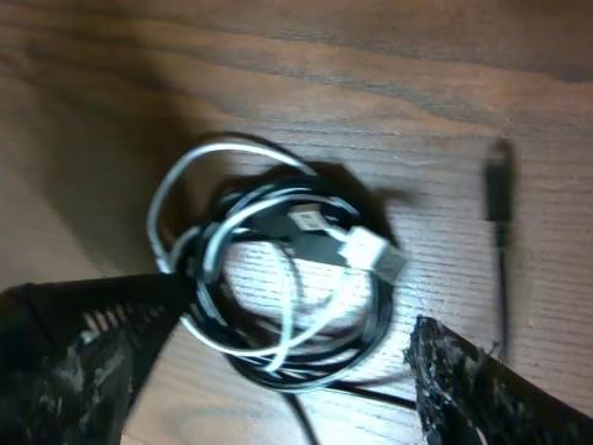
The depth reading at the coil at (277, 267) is 205 mm.
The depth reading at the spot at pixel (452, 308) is 189 mm.
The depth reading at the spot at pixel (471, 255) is 177 mm.
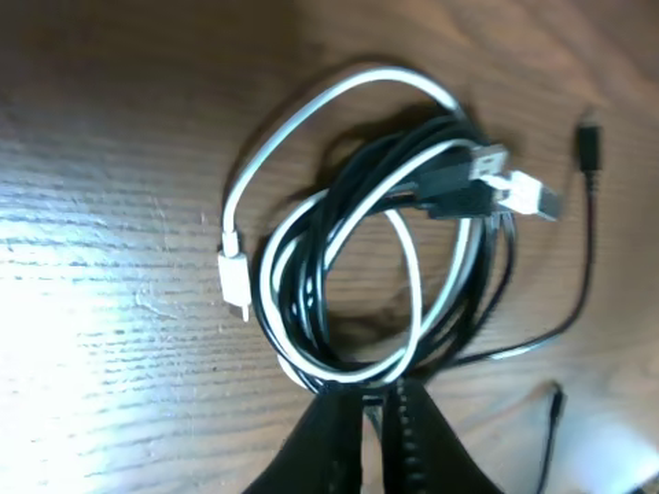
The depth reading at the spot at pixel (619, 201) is 255 mm.
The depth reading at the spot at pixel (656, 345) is 401 mm.
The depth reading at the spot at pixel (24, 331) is 128 mm.
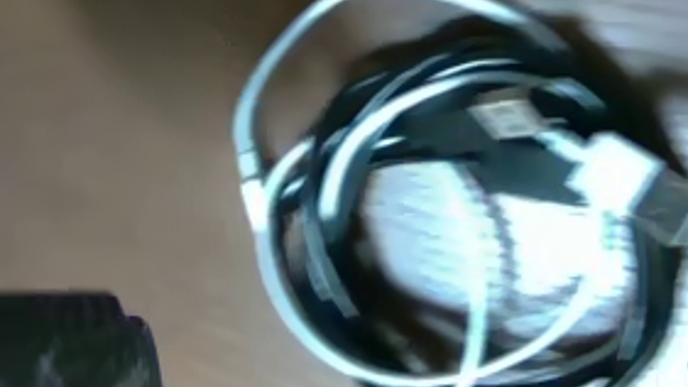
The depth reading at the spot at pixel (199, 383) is 301 mm.
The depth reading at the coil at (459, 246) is 218 mm.
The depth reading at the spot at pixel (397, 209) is 223 mm.
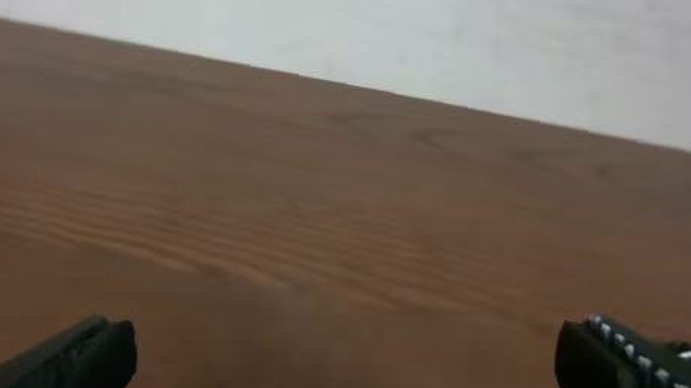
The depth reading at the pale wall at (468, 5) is 539 mm.
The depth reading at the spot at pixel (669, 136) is 610 mm.
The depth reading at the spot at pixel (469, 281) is 357 mm.
